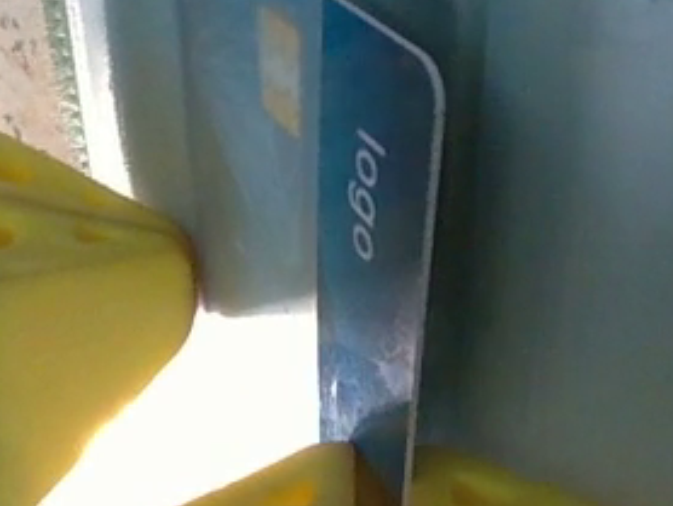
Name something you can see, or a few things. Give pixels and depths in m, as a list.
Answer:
- card [378, 207]: 0.089 m

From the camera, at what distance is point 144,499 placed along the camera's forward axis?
0.194 m

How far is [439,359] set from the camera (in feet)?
0.350

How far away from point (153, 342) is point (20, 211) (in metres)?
0.023

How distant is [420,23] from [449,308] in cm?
3.1

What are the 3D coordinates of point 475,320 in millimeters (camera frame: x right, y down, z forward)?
(15, 7, 101)

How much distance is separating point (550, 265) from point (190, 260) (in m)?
0.054

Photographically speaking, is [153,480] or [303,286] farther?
[153,480]

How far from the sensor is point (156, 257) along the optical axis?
0.120 meters

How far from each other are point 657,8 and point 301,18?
39 mm

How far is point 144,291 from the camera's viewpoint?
0.119 m

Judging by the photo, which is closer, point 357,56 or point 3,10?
point 357,56

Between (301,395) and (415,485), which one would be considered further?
(301,395)

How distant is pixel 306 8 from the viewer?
9.6cm

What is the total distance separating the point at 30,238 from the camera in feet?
0.368

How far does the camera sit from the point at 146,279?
11.9 centimetres

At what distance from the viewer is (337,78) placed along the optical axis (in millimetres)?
91

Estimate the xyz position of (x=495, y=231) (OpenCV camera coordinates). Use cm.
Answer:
(1.6, -0.2, 9.4)
